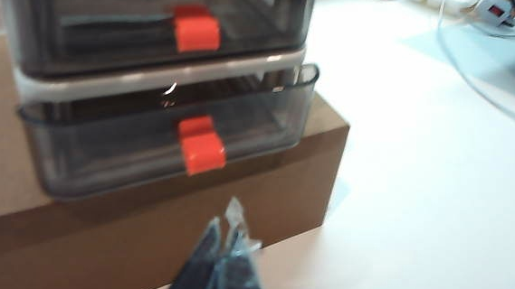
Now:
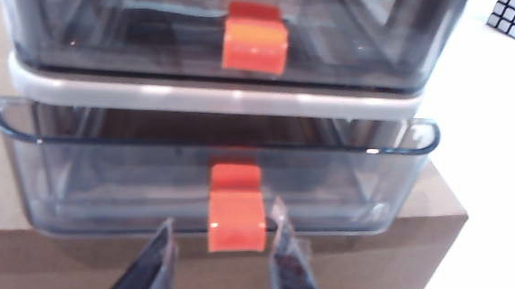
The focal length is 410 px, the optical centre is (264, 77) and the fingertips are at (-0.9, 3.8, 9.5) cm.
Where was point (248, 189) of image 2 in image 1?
[206, 132]
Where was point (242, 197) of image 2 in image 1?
[203, 137]
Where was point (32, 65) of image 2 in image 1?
[38, 78]
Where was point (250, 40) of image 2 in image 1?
[195, 30]
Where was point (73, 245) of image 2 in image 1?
[82, 207]
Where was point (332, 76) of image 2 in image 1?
[246, 46]
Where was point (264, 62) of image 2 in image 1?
[207, 43]
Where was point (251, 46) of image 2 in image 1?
[197, 34]
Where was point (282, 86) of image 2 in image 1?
[215, 58]
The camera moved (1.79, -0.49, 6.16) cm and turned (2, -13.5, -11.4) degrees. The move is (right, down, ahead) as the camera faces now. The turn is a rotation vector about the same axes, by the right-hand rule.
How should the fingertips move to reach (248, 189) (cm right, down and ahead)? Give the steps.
Match in image 1: (206, 132)
Lens distortion: small
With the camera's turn undone = (206, 132) rotated by (-2, 13.5, 11.4) degrees = (291, 143)
Parallax in y = 143 − 189 = -46 px
Pixels from centre = 143 − 77 = 66 px
Depth = (focal length × move down − pixels from centre × move ahead) ÷ parallax = (410 × (-0.49) − 66 × 6.16) ÷ (-46) = (-200.9 − 406.56) ÷ (-46) = -607.46 ÷ (-46) = 13.2 cm
Right of the camera = (x − centre x) × depth ÷ focal length = (248 − 264) × 13.2 ÷ 410 = -0.5 cm
Down from the camera = (y − centre y) × depth ÷ focal length = (189 − 77) × 13.2 ÷ 410 = 3.6 cm
Offset = (right, down, depth) − fingertips = (-0.5, 3.6, 13.2) − (-0.9, 3.8, 9.5) = (0.4, -0.2, 3.7) cm
Would closing now pinch that exact spot? no
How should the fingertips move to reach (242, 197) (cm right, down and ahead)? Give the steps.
Match in image 1: (203, 137)
Lens distortion: small
With the camera's turn undone = (203, 137) rotated by (-2, 13.5, 11.4) degrees = (287, 147)
Parallax in y = 147 − 197 = -50 px
Pixels from centre = 147 − 77 = 70 px
Depth = (focal length × move down − pixels from centre × move ahead) ÷ parallax = (410 × (-0.49) − 70 × 6.16) ÷ (-50) = (-200.9 − 431.2) ÷ (-50) = -632.1 ÷ (-50) = 12.6 cm
Right of the camera = (x − centre x) × depth ÷ focal length = (242 − 264) × 12.6 ÷ 410 = -0.7 cm
Down from the camera = (y − centre y) × depth ÷ focal length = (197 − 77) × 12.6 ÷ 410 = 3.7 cm
Offset = (right, down, depth) − fingertips = (-0.7, 3.7, 12.6) − (-0.9, 3.8, 9.5) = (0.2, -0.1, 3.1) cm
Would closing now pinch that exact spot? no
